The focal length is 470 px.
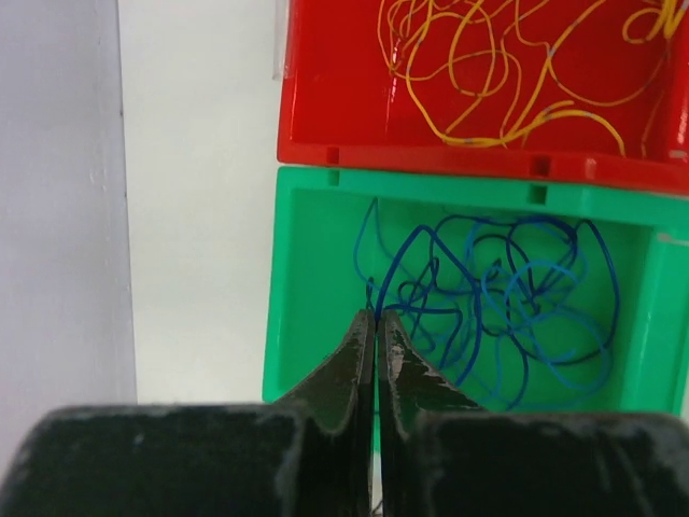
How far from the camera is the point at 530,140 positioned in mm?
218

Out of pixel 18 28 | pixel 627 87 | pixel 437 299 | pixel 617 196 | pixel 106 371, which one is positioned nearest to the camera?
pixel 617 196

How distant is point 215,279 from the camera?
1.256 feet

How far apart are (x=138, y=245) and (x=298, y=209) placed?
0.911 ft

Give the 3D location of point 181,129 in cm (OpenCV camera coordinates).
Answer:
(-13.4, -10.7, 39.8)

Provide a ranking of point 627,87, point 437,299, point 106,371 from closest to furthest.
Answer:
point 627,87 → point 437,299 → point 106,371

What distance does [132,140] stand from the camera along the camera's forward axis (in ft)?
1.45

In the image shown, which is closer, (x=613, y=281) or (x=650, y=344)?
(x=650, y=344)

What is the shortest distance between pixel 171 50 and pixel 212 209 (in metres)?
0.14

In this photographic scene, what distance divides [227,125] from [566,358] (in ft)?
0.94

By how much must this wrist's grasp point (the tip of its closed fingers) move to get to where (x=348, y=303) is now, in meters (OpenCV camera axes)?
(-0.008, 0.006, 0.112)

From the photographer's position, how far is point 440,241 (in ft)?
0.82

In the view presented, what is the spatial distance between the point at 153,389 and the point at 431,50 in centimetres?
37.9

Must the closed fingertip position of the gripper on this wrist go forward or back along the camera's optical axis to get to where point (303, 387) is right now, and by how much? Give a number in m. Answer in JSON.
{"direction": "back", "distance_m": 0.061}

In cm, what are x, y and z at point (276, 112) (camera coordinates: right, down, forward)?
(-4.7, -10.3, 33.2)

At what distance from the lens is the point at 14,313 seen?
411mm

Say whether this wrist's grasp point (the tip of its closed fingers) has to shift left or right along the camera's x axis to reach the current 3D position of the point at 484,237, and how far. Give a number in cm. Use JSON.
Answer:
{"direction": "right", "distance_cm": 6.3}

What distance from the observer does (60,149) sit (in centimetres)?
43.6

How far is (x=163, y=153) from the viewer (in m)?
0.41

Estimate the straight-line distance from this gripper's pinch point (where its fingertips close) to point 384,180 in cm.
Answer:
6.6

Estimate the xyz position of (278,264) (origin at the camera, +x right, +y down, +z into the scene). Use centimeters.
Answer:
(-3.1, 0.3, 22.9)

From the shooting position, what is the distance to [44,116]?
0.42 m

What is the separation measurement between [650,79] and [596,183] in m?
0.08

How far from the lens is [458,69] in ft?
0.79

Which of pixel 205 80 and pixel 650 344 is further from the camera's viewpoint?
pixel 205 80

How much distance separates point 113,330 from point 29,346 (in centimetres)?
7.1

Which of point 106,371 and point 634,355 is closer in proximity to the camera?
point 634,355
